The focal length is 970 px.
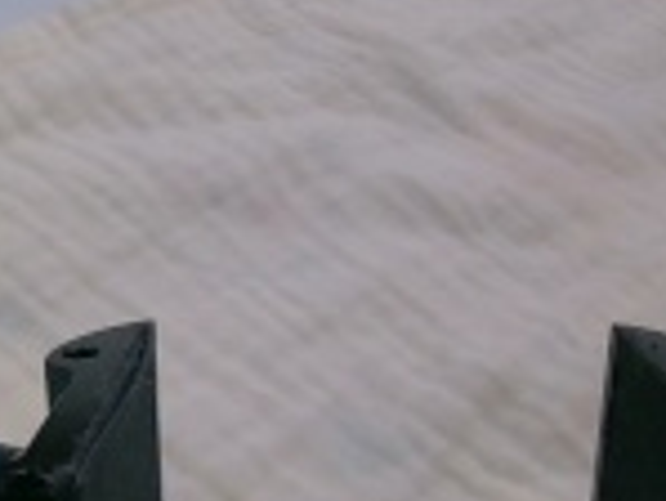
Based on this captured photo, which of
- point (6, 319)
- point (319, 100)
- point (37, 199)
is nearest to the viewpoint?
point (6, 319)

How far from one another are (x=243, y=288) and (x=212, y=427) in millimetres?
36

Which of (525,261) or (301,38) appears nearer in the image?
(525,261)

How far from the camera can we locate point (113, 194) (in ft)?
0.716

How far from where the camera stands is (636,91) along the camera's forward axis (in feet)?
0.923

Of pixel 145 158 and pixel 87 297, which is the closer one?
pixel 87 297

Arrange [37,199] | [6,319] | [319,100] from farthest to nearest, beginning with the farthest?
[319,100] → [37,199] → [6,319]

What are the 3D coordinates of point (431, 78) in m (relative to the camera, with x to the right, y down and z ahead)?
(0.026, -0.046, 0.269)

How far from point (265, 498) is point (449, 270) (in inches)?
2.88

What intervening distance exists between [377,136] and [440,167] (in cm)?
1.8

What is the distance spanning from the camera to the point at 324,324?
0.201 m

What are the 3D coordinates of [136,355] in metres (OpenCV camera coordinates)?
(-0.020, 0.011, 0.096)

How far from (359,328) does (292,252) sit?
0.025 metres

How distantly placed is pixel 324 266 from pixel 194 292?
3.0 centimetres

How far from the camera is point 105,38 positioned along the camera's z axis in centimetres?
25.8

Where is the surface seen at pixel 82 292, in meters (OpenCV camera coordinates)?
(-0.051, 0.009, 0.196)

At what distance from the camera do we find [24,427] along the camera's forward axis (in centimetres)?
17.2

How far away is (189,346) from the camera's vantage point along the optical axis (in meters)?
0.192

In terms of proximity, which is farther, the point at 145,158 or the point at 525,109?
the point at 525,109

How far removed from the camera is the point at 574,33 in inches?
11.71

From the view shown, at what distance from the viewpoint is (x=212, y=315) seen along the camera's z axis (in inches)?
7.81

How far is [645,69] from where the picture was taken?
289 mm
